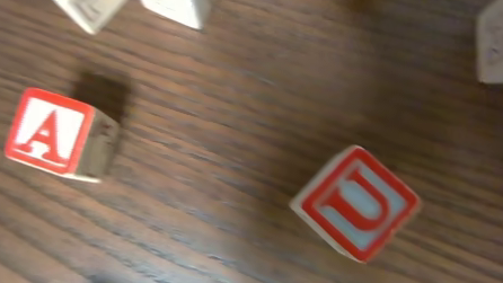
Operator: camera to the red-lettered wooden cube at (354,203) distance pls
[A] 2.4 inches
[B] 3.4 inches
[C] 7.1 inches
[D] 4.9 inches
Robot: D
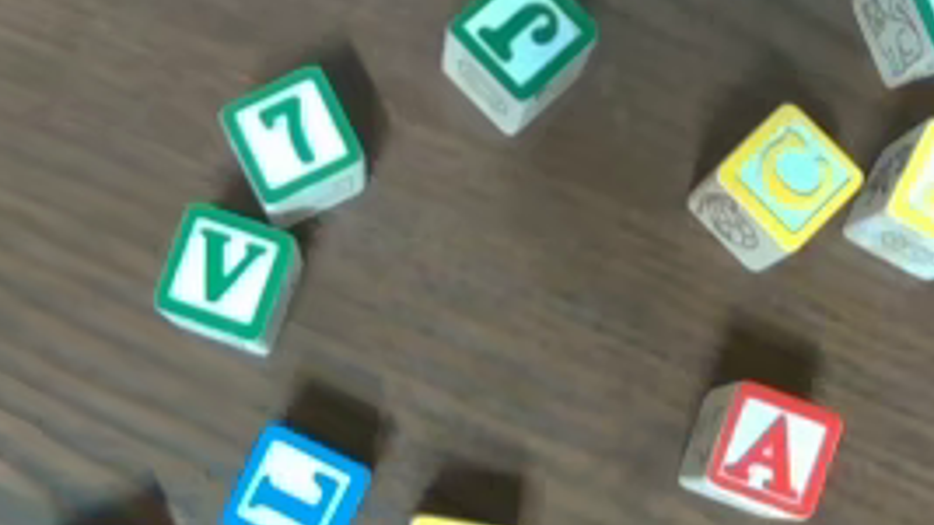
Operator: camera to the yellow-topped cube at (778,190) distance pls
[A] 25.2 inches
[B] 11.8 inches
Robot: B
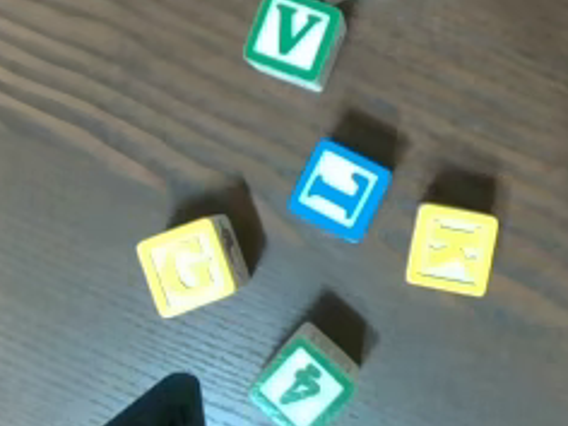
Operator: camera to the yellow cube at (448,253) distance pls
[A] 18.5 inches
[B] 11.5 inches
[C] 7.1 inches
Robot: B
